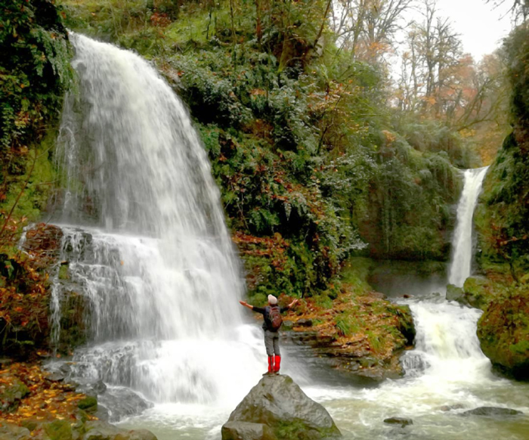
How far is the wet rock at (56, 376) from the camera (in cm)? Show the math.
Opposite edges: (45, 377), (65, 376)
Actual size ≈ 28.8 cm
Apparent size = √((65 - 45)² + (377 - 376)²) = 20 px
Focal length ≈ 420 px
Depth = focal length × actual size / apparent size = 420 × 28.8 / 20 = 604.8 cm
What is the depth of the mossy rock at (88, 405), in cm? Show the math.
Opposite edges: (77, 404), (97, 404)
Actual size ≈ 28.4 cm
Apparent size = 97 - 77 = 20 px
Depth = focal length × actual size / apparent size = 420 × 28.4 / 20 = 596.4 cm
